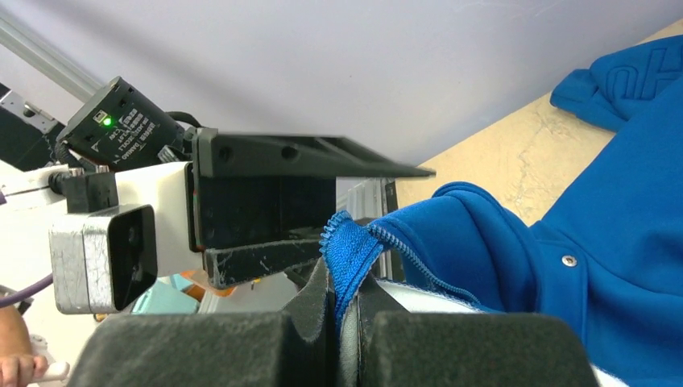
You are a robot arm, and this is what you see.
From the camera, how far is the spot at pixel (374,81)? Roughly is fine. 613 mm
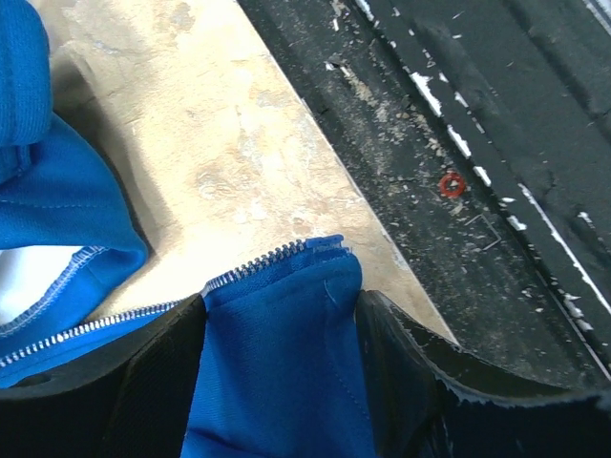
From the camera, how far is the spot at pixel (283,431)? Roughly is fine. 149 mm
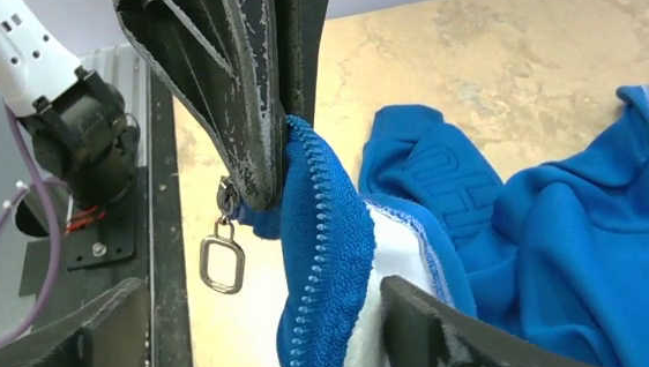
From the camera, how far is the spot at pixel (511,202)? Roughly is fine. 450 mm
